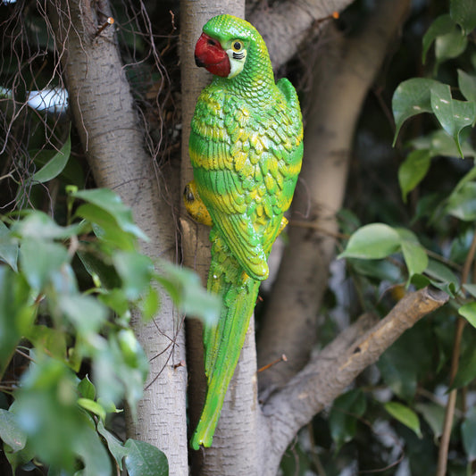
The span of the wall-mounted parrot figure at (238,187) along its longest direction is 0.28m.
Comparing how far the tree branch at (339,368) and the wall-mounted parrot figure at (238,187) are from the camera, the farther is the tree branch.
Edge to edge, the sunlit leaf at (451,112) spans 0.03m.
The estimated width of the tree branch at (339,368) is 0.03m.
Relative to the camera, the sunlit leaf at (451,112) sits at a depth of 0.59m.
